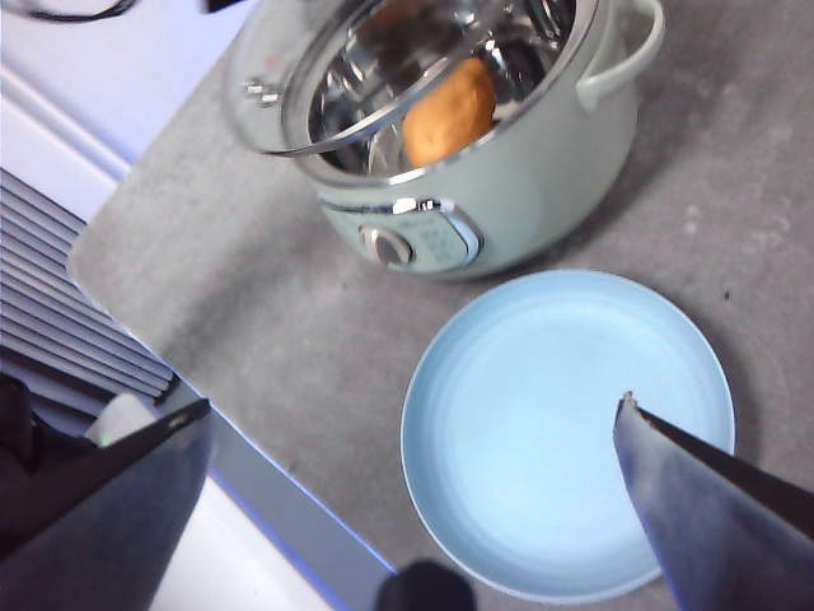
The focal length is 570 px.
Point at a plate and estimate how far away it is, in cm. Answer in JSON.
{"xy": [567, 432], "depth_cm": 36.0}
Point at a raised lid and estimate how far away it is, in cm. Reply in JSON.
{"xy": [382, 77], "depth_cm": 44.2}
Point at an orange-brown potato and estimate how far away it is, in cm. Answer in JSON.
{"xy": [447, 113], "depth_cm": 40.0}
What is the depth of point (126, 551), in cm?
9.6
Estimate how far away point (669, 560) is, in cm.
11.0
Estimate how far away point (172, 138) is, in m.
0.802
